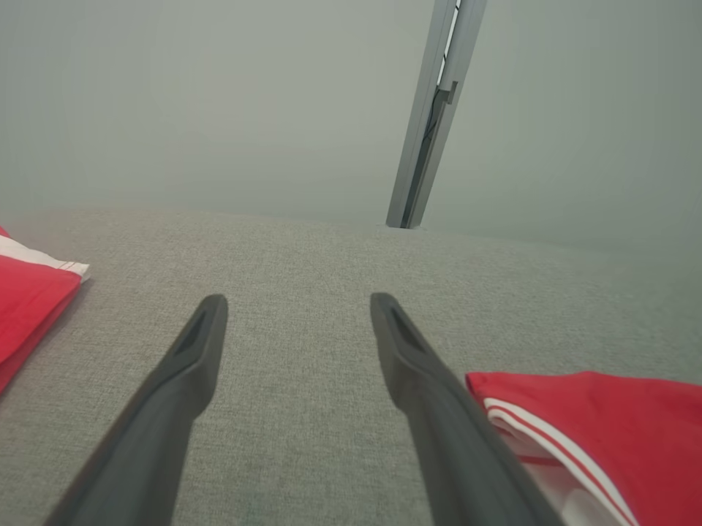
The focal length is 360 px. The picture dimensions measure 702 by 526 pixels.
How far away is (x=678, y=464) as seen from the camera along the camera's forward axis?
0.551ft

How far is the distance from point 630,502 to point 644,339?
193 mm

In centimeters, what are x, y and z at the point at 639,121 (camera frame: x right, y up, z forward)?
(48.0, 23.6, 64.8)

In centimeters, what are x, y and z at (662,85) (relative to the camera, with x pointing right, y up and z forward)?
(49.8, 28.4, 61.9)

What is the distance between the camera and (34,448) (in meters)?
0.144

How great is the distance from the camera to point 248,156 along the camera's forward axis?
2.120 ft

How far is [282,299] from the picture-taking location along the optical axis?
0.868 ft

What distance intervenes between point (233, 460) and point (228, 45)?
60.8 centimetres

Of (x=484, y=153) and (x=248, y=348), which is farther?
(x=484, y=153)

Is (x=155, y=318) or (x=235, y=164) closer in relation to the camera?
(x=155, y=318)

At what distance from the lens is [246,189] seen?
676 millimetres

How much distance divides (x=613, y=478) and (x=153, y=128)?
2.393 ft

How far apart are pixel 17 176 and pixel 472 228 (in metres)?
0.920

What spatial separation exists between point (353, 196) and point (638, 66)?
48.9 centimetres

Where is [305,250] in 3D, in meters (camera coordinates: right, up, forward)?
(-0.043, 0.011, 0.341)

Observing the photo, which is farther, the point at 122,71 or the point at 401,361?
the point at 122,71

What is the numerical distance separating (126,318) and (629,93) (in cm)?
78.7

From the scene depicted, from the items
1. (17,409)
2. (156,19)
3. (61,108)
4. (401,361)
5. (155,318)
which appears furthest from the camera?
(61,108)

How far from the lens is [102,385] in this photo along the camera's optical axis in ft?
0.585

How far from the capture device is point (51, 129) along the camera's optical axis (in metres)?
0.598

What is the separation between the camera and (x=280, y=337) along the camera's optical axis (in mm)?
230

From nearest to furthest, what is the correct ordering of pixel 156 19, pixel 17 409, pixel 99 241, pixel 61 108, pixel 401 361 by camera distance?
1. pixel 401 361
2. pixel 17 409
3. pixel 99 241
4. pixel 156 19
5. pixel 61 108

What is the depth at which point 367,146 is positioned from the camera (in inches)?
25.59
